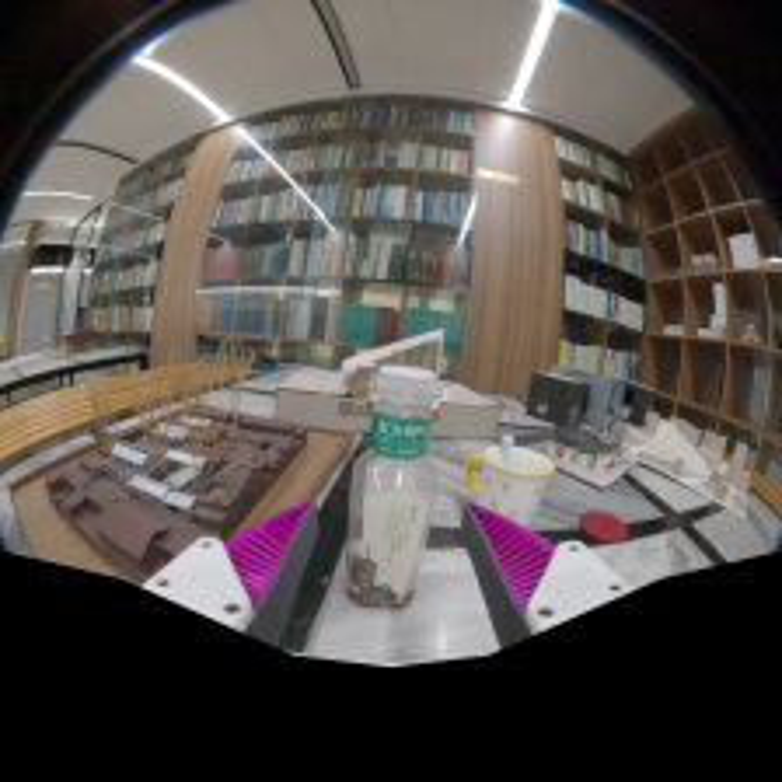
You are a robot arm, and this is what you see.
Q: If someone said the white cup is nearer the camera than the bottle @ (392, 493), would they be wrong or right?
A. right
B. wrong
A: B
Q: Would a person facing the camera see the white cup to the left of the bottle @ (392, 493)?
A. yes
B. no
A: A
Q: Poking the white cup so it drifts away from the bottle @ (392, 493): left or right side, as the camera sees it?
A. right
B. left
A: B
Q: Assuming the white cup and the bottle @ (392, 493) were identical in real size, which would cover fewer pixels, the bottle @ (392, 493) or the white cup?
A. the bottle
B. the white cup
A: B
